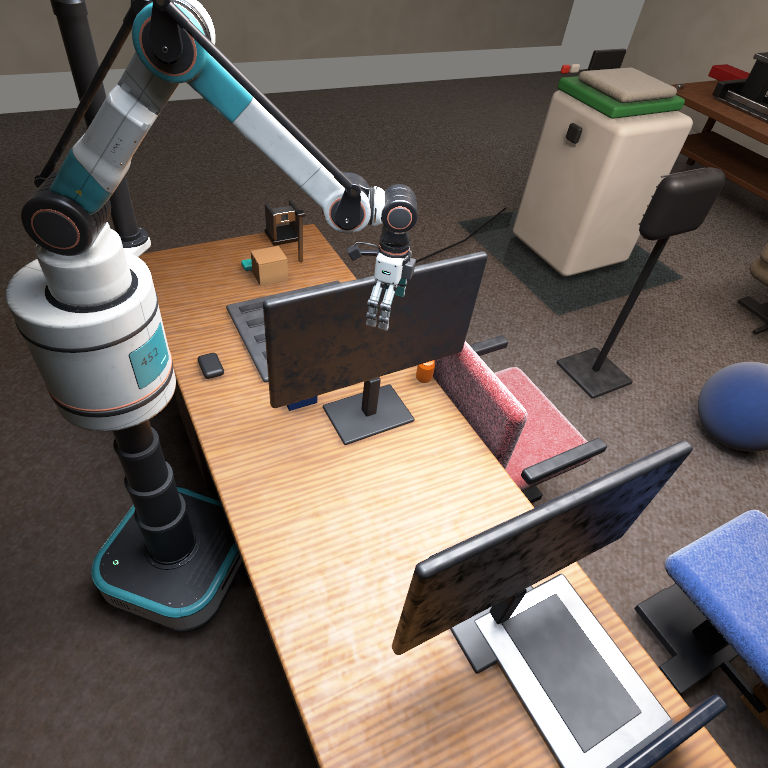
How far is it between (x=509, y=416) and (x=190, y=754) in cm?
148.4

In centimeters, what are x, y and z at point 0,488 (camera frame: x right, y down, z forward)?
(-163.1, 44.5, 237.0)

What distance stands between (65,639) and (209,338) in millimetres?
1188

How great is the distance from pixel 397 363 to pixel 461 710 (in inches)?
36.66

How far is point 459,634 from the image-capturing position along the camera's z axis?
4.497 feet

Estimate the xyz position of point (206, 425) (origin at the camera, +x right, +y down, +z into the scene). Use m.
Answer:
(-0.560, 0.131, 1.758)

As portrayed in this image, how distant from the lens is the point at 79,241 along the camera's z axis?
3.493 feet

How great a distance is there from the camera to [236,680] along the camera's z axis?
1950mm

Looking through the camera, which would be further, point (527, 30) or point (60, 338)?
point (527, 30)

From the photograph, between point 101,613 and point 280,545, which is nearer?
point 280,545

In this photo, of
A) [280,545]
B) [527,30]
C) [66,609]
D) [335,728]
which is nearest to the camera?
[335,728]

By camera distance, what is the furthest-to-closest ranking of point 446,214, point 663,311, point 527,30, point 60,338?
point 527,30 > point 446,214 > point 663,311 > point 60,338

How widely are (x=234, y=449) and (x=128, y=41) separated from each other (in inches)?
230.51

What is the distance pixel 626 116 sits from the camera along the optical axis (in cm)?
323.2

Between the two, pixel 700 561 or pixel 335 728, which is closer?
pixel 335 728

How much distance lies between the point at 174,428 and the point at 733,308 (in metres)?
3.698

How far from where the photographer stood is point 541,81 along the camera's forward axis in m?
6.912

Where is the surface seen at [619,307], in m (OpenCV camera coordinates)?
(1.578, -0.512, 3.733)

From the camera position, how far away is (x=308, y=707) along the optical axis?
124.2cm

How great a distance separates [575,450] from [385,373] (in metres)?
0.763

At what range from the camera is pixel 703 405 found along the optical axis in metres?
2.864

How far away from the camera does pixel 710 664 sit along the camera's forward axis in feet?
6.761

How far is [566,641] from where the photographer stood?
1.376 m
